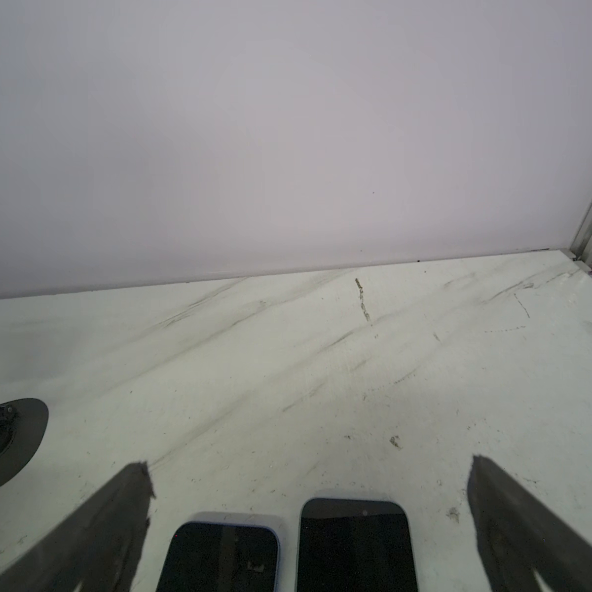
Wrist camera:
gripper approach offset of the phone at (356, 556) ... 2 inches.
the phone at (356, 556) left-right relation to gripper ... Right.
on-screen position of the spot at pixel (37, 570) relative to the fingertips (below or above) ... Below.
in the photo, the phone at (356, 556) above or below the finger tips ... Below.
